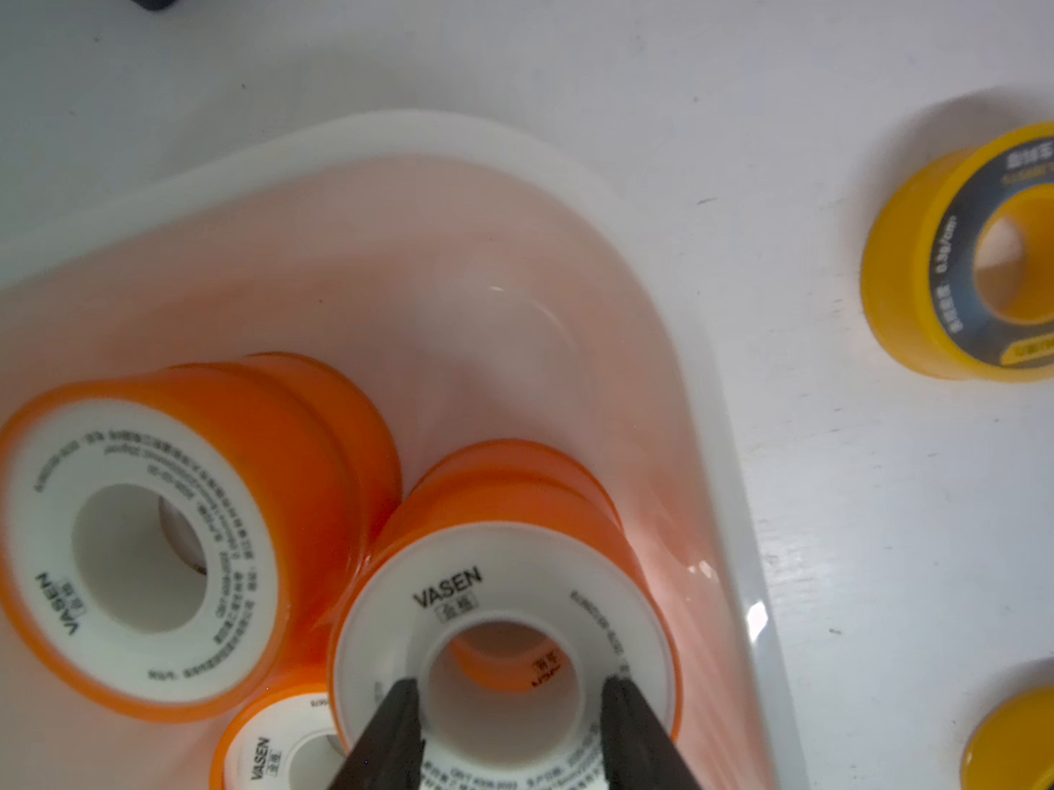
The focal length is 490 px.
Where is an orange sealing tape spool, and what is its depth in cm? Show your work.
Location: (157, 476)
Opposite edges: (166, 370), (222, 712)
Size in pixels = √((222 - 166)² + (712 - 370)²) = 347 px
Real size ≈ 6.9 cm
Depth = focal length × real size / size in pixels = 490 × 6.9 / 347 = 9.7 cm
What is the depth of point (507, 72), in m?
0.127
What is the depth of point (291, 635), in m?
0.102
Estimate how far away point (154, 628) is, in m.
0.104
